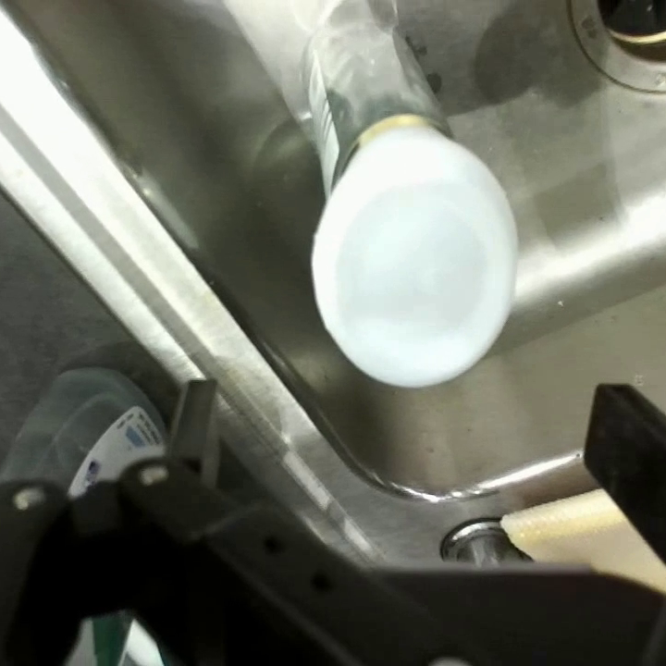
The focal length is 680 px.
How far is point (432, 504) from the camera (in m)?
0.328
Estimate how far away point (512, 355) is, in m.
0.386
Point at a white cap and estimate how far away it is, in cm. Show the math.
Pixel: (417, 241)
Opposite edges: (353, 362), (479, 159)
Apparent span = sqrt((479 - 353)^2 + (362 - 159)^2) = 239 px
Actual span: about 5.8 cm
Depth = focal length * actual span / apparent span = 680 * 5.8 / 239 = 16.5 cm
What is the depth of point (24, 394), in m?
0.313
